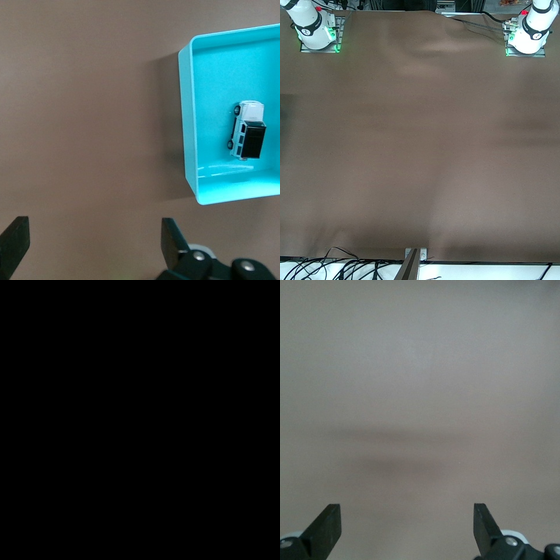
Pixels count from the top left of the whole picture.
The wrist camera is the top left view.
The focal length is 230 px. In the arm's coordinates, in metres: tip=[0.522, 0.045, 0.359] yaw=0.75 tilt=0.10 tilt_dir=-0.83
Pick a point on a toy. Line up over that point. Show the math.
Toy: pixel (246, 131)
Going straight down, the gripper lands at: (105, 133)
Error right in the picture ~ 0.297 m
Error up in the picture ~ 0.011 m
Picture right, in the arm's axes = (cos(yaw), sin(yaw)) = (cos(0.75), sin(0.75)) = (0.732, 0.682)
Picture up, in the arm's axes = (-sin(yaw), cos(yaw)) = (-0.682, 0.732)
Move = error right * picture right + error up * picture up = 0.297 * (0.732, 0.682) + 0.011 * (-0.682, 0.732) = (0.210, 0.211) m
New position = tip + move = (0.522, 0.045) + (0.210, 0.211) = (0.732, 0.256) m
Distance to move = sqrt(0.210**2 + 0.211**2) = 0.298 m
Lined up before the move (within 0.02 m)? 0.298 >= 0.02, so no
